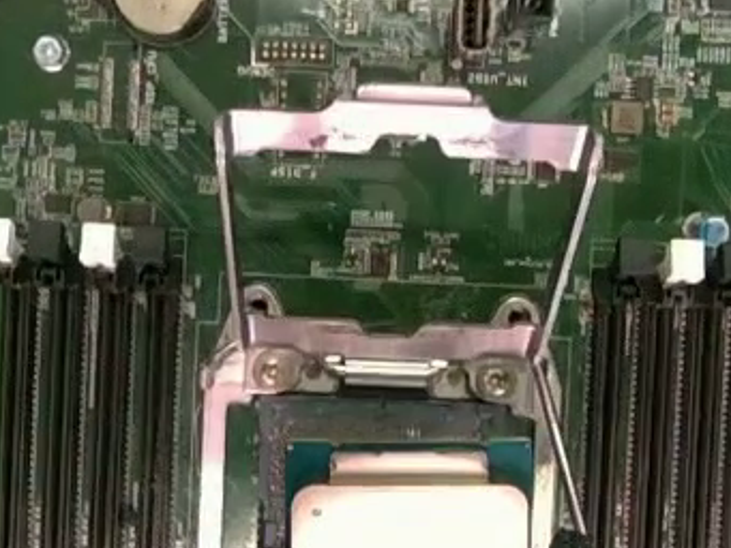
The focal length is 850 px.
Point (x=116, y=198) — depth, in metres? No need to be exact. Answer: 0.18 metres or so.
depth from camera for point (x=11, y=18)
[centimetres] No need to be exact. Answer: Close to 18 centimetres.
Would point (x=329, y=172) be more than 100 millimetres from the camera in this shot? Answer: yes
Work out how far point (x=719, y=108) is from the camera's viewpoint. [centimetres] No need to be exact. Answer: 18 centimetres from the camera.
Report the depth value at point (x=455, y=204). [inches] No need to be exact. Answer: Looks like 7 inches.
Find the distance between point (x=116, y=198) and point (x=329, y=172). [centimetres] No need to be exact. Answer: Somewhere around 5 centimetres.
